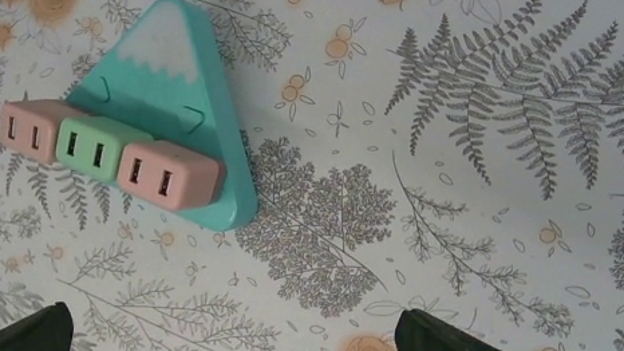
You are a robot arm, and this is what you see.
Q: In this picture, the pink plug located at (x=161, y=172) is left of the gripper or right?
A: Left.
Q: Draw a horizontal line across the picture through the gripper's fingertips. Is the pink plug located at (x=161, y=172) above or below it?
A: Above.
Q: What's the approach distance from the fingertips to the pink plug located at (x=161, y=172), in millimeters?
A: Around 115 mm.
